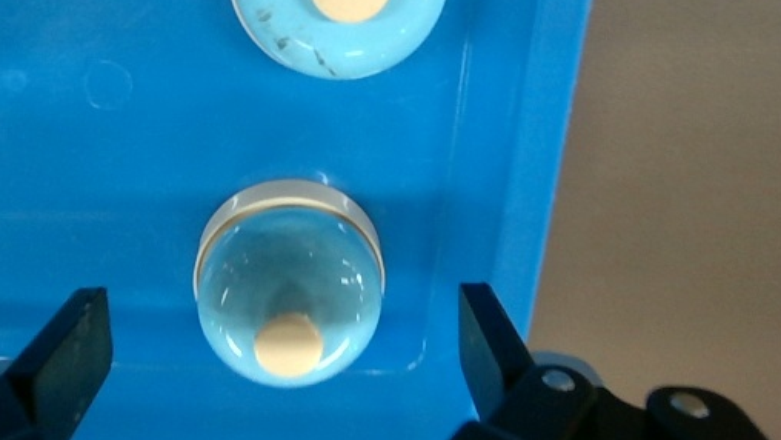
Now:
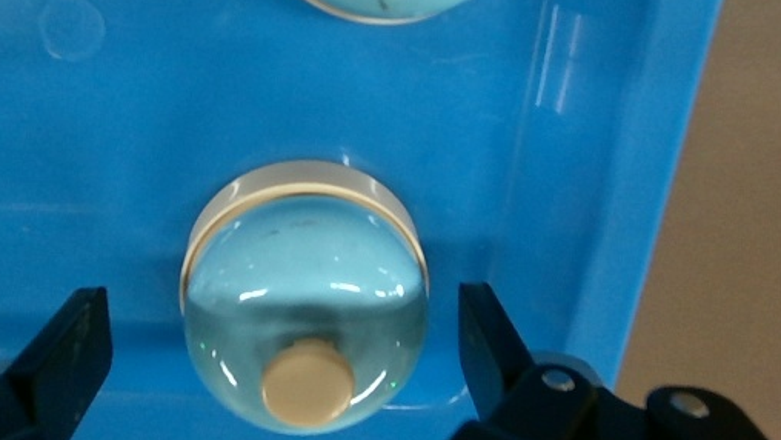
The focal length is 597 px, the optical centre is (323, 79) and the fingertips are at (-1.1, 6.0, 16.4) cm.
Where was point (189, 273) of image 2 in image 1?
[201, 267]
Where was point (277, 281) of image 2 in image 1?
[266, 272]
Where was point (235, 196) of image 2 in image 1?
[235, 207]
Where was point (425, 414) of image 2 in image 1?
[390, 378]
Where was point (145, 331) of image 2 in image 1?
[166, 314]
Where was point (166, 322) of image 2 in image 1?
[184, 305]
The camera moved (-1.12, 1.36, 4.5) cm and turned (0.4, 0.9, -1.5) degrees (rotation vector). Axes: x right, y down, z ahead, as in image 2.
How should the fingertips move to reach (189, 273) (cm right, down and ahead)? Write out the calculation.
Same point in image 1: (201, 267)
Lens distortion: small
Without the rotation = (201, 267) rotated by (-0.4, -0.9, 1.5) degrees = (186, 269)
Shift in y = 269 − 273 = -4 px, too small to triangulate
Depth ≈ 14.4 cm
Right of the camera = (x − centre x) × depth ÷ focal length = (189 − 323) × 14.4 ÷ 597 = -3.2 cm
Down from the camera = (y − centre y) × depth ÷ focal length = (273 − 79) × 14.4 ÷ 597 = 4.7 cm
From the fingertips = (right, down, depth) − fingertips = (-3.2, 4.7, 14.4) − (-1.1, 6.0, 16.4) = (-2.1, -1.3, -2.0) cm
Would closing now pinch that exact spot? maybe
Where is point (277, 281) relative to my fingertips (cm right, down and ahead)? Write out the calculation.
Same point in image 1: (266, 272)
Lens distortion: small
Without the rotation = (266, 272) rotated by (-0.4, -0.9, 1.5) degrees = (251, 275)
Shift in x = 251 − 277 = -26 px
Pixels from centre = 251 − 323 = -72 px
Depth = (focal length × move right − pixels from centre × move ahead) ÷ shift = (597 × (-1.12) − (-72) × 4.5) ÷ (-26) = (-668.64 − (-324)) ÷ (-26) = -344.64 ÷ (-26) = 13.3 cm
Right of the camera = (x − centre x) × depth ÷ focal length = (277 − 323) × 13.3 ÷ 597 = -1.0 cm
Down from the camera = (y − centre y) × depth ÷ focal length = (281 − 79) × 13.3 ÷ 597 = 4.5 cm
From the fingertips = (right, down, depth) − fingertips = (-1.0, 4.5, 13.3) − (-1.1, 6.0, 16.4) = (0.1, -1.5, -3.1) cm
Would closing now pinch that exact spot? maybe
